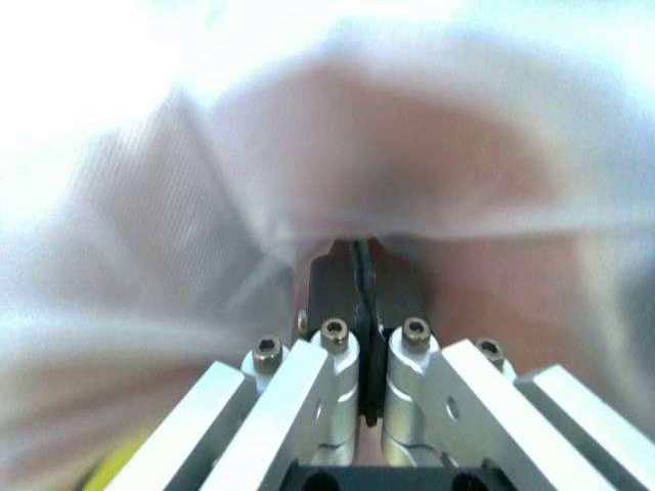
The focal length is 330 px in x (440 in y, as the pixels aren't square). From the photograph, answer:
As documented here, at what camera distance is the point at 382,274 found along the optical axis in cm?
11.6
